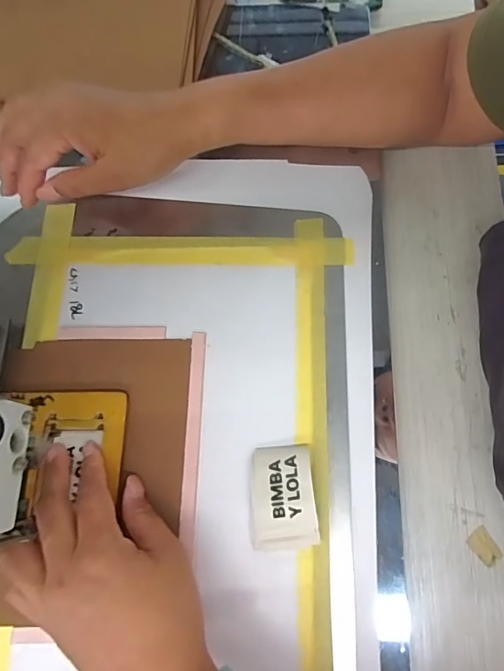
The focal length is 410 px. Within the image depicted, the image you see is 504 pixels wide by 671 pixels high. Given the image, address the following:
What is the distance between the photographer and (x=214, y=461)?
0.312m

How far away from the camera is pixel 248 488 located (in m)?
0.307

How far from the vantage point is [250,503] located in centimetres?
30.4

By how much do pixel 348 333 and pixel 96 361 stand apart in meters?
0.199

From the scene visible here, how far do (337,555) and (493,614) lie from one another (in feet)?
0.400

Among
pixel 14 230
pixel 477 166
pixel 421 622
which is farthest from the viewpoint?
pixel 14 230

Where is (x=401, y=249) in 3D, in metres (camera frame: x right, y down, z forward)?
(0.135, -0.077, 0.343)

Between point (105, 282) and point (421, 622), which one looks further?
point (105, 282)

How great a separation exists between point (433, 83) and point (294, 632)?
16.01 inches

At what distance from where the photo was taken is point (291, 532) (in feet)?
0.948

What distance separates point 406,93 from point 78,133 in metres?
0.237

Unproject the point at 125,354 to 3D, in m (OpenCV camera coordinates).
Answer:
(-0.091, 0.013, 0.346)

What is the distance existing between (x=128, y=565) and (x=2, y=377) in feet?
0.584

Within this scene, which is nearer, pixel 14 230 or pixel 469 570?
pixel 469 570

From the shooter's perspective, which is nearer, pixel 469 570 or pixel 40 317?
pixel 469 570

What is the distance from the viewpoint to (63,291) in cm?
36.9

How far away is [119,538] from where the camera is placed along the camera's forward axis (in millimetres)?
273

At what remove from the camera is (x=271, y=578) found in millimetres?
295

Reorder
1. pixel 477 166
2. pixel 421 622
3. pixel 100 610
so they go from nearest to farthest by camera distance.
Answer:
1. pixel 100 610
2. pixel 421 622
3. pixel 477 166

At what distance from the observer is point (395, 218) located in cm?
34.9

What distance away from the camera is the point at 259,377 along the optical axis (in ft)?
1.066

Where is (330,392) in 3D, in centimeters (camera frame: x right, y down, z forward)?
(6.4, 4.2, 31.1)

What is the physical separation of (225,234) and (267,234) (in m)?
0.035
